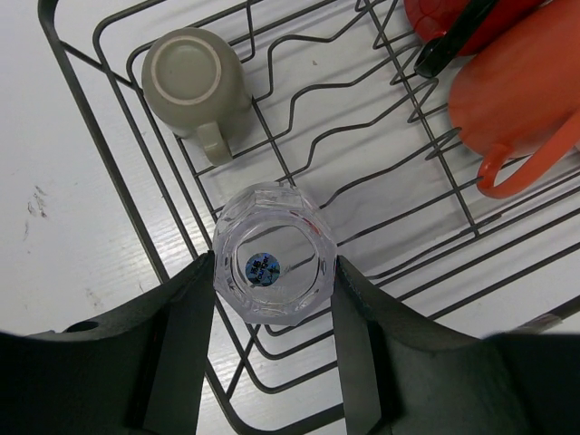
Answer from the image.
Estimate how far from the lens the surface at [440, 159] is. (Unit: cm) The camera is 28.1 cm from the surface at [440, 159].
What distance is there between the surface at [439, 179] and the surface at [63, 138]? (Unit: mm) I get 301 mm.
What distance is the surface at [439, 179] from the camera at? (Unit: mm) Looks like 287 mm.
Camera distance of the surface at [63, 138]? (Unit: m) Around 0.277 m.
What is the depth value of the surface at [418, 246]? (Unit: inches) The depth is 11.3 in.
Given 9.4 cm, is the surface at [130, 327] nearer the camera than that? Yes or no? Yes
